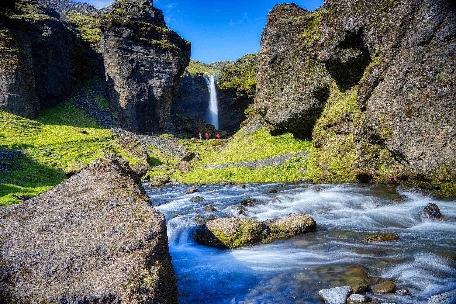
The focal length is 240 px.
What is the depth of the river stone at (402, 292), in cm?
485.9
